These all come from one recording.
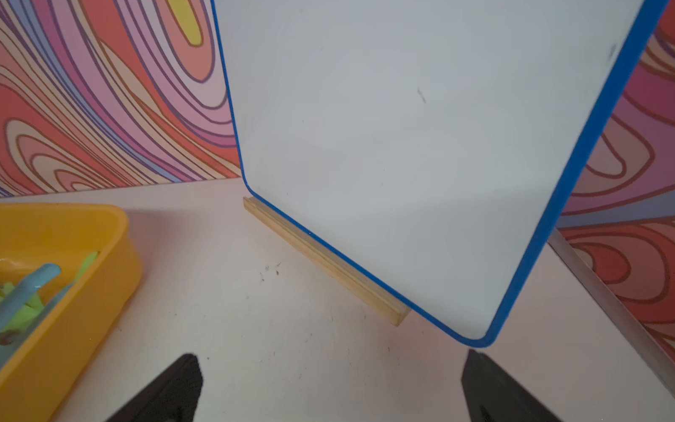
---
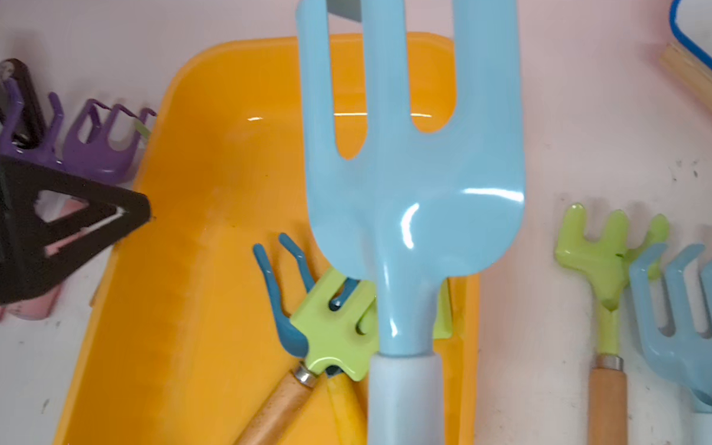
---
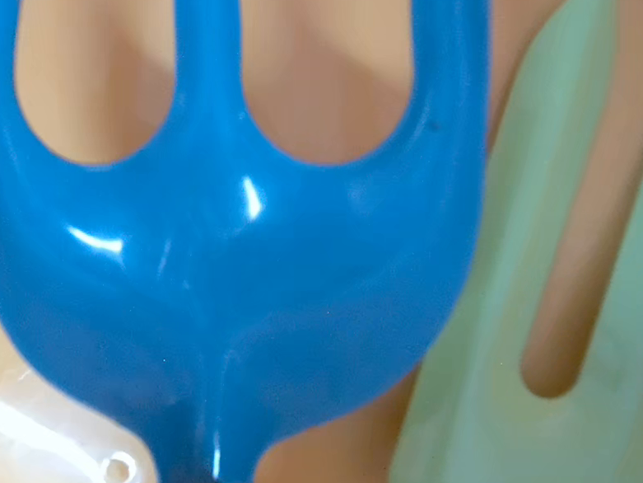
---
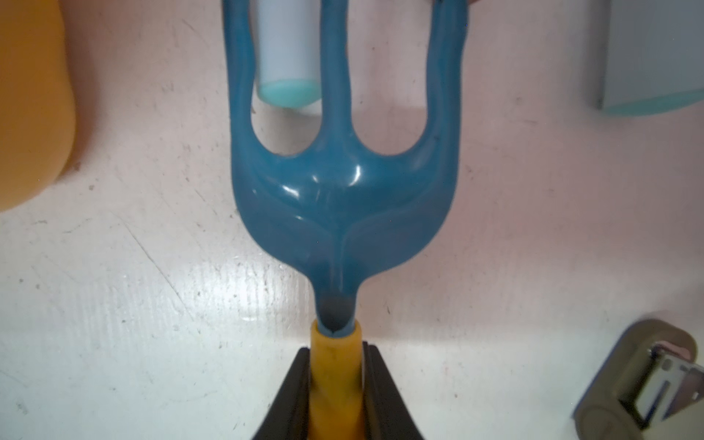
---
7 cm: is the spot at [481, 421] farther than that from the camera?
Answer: Yes
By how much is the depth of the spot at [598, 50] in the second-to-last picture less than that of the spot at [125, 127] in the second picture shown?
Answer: 34.5 cm
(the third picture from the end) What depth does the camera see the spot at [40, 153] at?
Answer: 43.2 cm
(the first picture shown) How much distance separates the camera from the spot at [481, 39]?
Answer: 12.3 cm
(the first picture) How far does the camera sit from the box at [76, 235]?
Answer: 31.5 cm
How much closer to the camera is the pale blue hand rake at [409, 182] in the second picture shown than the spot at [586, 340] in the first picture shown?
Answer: 15.0 cm
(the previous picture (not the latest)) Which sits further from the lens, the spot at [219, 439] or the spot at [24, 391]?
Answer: The spot at [24, 391]
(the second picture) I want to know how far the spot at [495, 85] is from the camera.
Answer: 8.3 cm
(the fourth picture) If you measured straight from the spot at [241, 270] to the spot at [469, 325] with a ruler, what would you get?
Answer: 11.1 cm
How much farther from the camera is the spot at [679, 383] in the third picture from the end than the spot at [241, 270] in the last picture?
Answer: 10.8 cm
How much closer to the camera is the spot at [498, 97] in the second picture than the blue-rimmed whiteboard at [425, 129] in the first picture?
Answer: 7.5 cm
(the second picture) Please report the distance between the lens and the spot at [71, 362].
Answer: 35.9 cm
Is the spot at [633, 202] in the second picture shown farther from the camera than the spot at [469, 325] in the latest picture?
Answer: Yes
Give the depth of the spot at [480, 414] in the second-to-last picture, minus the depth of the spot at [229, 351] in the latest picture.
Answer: -2.1 cm
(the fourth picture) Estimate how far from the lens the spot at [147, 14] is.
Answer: 9.2 cm
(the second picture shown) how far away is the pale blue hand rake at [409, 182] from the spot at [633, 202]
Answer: 28.3 cm
